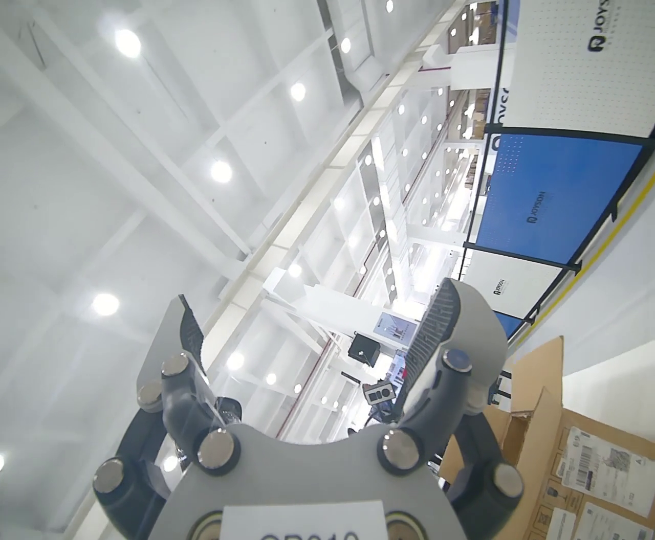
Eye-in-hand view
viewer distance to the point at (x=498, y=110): 1.78 metres.
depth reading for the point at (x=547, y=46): 1.31 metres.
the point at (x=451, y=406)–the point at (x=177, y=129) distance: 4.75 metres.
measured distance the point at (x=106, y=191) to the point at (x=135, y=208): 0.42 metres.
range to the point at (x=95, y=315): 3.58 metres.
